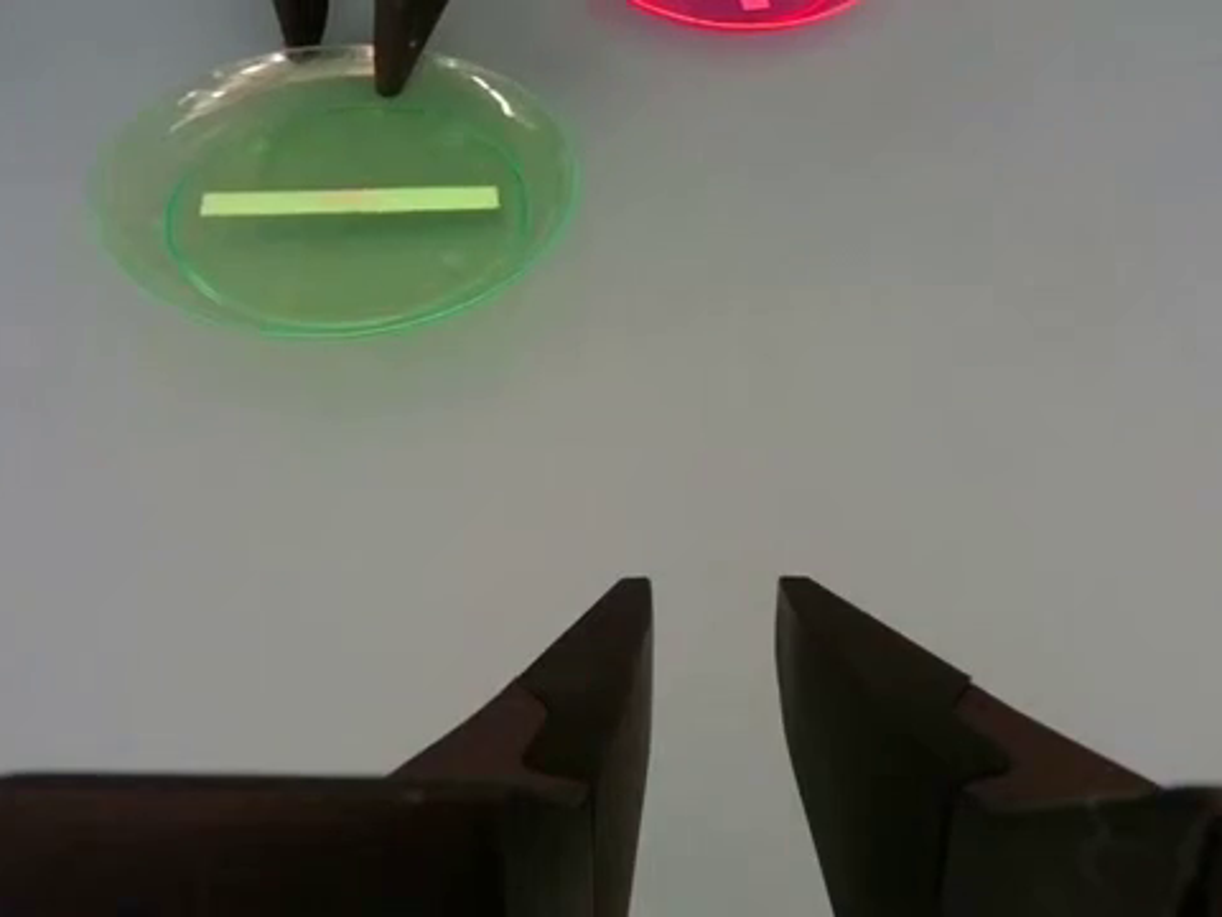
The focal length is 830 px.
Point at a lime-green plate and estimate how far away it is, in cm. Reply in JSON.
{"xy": [324, 212], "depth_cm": 29.5}
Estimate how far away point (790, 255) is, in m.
0.299
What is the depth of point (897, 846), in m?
0.069
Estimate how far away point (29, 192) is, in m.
0.291
